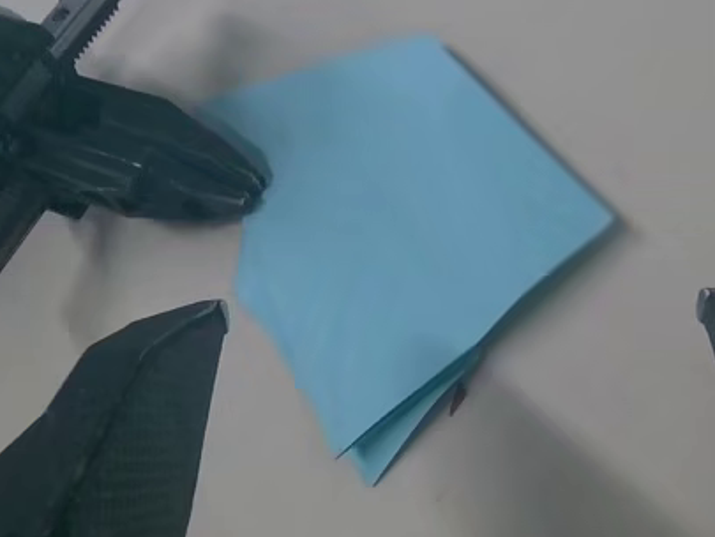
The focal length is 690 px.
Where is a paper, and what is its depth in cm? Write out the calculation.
Pixel: (413, 212)
Endpoints: (260, 322), (489, 94)
Size in the image = √((489 − 260)² + (322 − 94)²) = 323 px
Physical size ≈ 8.0 cm
Distance = focal length × physical size / size in the image = 690 × 8.0 / 323 = 17.1 cm
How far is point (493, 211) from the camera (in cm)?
14.9
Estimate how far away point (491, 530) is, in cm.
12.5
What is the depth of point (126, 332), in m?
0.083
